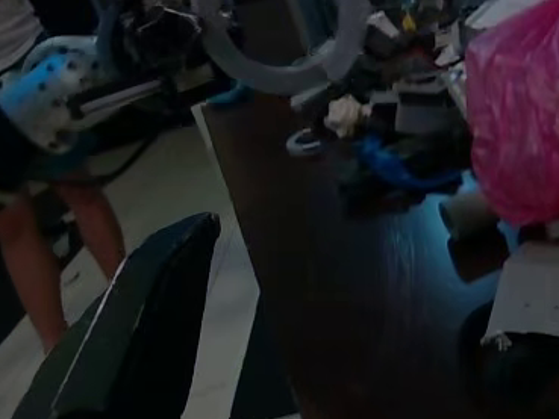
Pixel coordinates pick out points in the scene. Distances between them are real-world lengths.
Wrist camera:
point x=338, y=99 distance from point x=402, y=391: 48.8 centimetres
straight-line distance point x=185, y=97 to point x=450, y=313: 19.1 centimetres
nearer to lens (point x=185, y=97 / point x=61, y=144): Point x=185, y=97
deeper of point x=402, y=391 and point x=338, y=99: Point x=338, y=99
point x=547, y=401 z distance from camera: 26.6 centimetres
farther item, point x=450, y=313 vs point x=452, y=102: Point x=452, y=102
